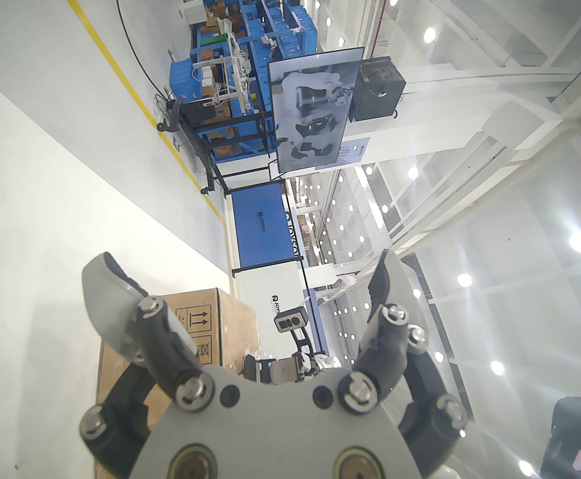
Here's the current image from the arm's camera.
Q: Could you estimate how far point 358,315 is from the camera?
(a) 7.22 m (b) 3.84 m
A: a
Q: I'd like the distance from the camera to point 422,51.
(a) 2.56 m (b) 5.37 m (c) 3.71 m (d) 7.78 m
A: c
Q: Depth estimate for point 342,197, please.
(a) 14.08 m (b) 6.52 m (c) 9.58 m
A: b
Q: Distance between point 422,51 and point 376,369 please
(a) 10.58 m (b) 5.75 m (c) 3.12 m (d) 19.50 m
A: b
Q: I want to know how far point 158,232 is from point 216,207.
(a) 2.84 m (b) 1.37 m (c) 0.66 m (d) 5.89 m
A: a
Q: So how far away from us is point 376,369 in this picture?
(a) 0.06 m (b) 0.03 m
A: a
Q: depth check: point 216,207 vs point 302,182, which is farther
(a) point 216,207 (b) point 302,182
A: b
